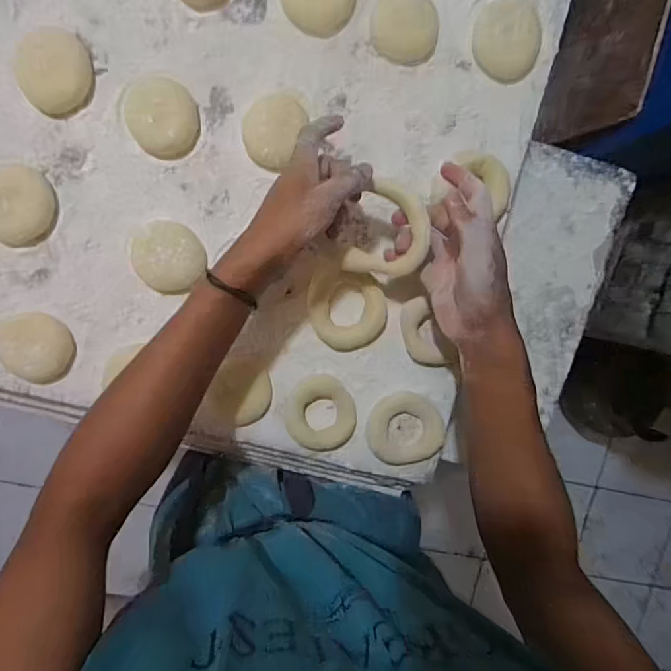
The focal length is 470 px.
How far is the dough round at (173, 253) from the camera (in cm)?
43.3
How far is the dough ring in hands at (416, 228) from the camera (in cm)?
39.9
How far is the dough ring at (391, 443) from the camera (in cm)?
46.3
